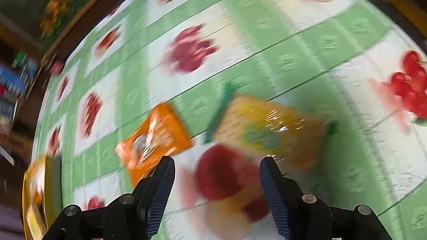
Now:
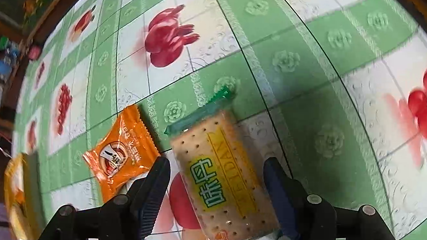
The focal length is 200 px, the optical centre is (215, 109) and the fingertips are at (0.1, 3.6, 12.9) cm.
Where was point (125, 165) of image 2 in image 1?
[155, 152]
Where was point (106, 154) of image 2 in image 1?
[137, 145]
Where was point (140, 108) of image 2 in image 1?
[169, 105]
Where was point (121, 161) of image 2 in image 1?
[151, 149]
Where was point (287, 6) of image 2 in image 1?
[287, 20]
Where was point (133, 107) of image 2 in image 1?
[164, 105]
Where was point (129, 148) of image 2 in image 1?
[160, 136]
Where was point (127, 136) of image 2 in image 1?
[159, 126]
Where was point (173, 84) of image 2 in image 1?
[198, 85]
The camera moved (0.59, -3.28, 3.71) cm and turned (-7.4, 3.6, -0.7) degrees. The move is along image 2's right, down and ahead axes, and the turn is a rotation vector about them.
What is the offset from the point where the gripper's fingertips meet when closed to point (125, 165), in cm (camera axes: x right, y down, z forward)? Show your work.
Same point in image 1: (155, 152)
Lens distortion: too large to triangulate
Estimated depth ≈ 15.6 cm
Right of the camera ≈ -7.8 cm
Down from the camera ≈ 4.9 cm
Offset = (right, down, depth) − fingertips = (-7.8, 4.9, 15.6) − (0.1, 3.6, 12.9) = (-7.9, 1.3, 2.7) cm
If I closed now, would that point be between the fingertips? no
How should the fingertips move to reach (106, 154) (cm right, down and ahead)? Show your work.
Same point in image 1: (137, 145)
Lens distortion: too large to triangulate
Estimated depth ≈ 16.5 cm
Right of the camera ≈ -10.3 cm
Down from the camera ≈ 4.3 cm
Offset = (right, down, depth) − fingertips = (-10.3, 4.3, 16.5) − (0.1, 3.6, 12.9) = (-10.4, 0.7, 3.6) cm
If I closed now, would that point be between the fingertips? no
